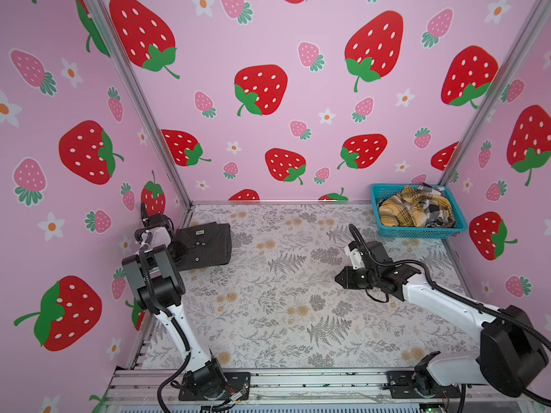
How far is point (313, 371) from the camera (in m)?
0.784
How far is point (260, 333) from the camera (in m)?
0.858
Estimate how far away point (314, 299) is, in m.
0.930
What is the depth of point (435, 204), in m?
1.086
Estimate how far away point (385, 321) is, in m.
0.877
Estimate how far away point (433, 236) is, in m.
1.070
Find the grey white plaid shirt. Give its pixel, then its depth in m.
(436, 216), 1.015 m
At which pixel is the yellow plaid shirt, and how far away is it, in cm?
(403, 209), 105.6 cm
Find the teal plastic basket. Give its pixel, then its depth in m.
(388, 232), 1.055 m
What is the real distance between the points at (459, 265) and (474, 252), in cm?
12.5
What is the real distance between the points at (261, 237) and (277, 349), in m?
0.456
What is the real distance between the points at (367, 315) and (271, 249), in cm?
44.9
